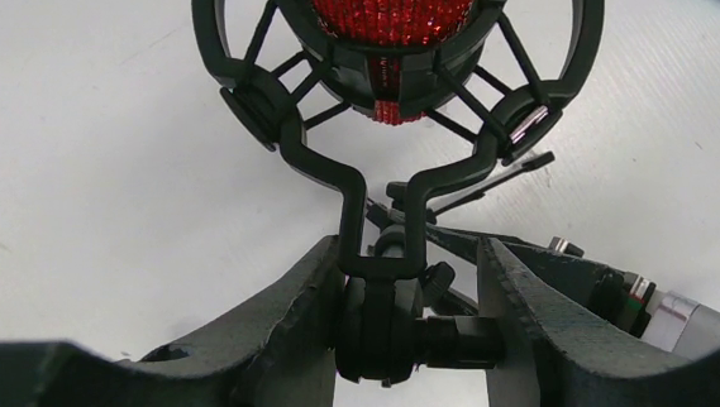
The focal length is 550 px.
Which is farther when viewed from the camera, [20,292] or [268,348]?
[20,292]

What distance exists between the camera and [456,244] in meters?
0.258

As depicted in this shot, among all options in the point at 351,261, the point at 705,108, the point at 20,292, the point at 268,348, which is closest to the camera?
the point at 268,348

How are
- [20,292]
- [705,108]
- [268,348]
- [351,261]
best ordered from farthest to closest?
[20,292]
[705,108]
[351,261]
[268,348]

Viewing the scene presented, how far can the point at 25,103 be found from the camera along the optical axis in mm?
406

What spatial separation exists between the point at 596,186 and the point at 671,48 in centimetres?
11.9

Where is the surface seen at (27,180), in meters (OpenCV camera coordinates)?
(-0.229, -0.017, 0.407)

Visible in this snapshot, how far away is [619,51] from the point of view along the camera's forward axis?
38.2cm

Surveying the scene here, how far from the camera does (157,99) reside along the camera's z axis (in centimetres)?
40.1

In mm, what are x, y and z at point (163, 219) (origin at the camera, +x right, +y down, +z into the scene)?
(-136, 11, 403)

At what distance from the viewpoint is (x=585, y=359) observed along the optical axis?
66mm

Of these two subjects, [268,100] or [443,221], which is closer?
[268,100]

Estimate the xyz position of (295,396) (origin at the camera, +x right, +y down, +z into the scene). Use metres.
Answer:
(-0.009, 0.028, 0.084)

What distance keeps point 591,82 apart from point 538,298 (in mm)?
337

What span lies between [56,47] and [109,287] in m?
0.172

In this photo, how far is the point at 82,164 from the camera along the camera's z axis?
1.328 feet

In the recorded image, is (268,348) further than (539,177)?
No

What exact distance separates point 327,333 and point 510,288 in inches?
1.45

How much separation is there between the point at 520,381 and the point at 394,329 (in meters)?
0.031

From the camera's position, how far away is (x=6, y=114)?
407 millimetres

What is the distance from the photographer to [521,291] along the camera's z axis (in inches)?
3.94

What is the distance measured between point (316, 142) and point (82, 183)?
16.5cm

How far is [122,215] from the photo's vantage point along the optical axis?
404mm
